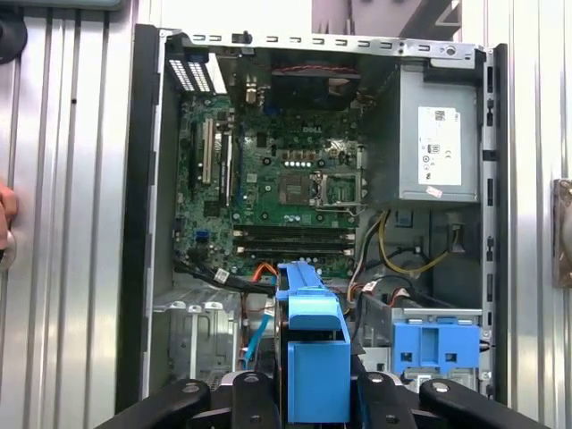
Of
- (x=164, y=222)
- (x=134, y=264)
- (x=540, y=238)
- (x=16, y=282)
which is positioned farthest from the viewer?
(x=540, y=238)

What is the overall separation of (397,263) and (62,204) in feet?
1.557

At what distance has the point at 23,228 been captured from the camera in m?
0.484

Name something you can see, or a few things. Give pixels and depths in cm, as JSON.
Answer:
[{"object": "grey drive cage", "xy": [436, 314], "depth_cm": 33.4}]

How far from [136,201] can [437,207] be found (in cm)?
33.0

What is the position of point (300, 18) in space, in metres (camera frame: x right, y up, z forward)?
(0.024, 0.296, 0.516)

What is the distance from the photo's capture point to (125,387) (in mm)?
311

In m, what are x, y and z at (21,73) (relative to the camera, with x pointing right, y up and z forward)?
(-0.374, 0.208, 0.499)

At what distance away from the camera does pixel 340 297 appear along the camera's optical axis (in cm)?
47.8

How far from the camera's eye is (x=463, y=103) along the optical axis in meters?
0.354

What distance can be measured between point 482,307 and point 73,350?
0.507 meters

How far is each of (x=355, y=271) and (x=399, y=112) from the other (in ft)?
0.702

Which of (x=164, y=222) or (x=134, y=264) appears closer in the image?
(x=134, y=264)

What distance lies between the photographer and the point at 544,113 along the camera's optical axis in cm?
52.1

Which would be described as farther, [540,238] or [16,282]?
[540,238]

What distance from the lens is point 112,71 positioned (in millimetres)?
503

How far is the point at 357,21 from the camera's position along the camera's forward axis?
51.1 centimetres

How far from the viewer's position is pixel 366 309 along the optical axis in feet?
1.376
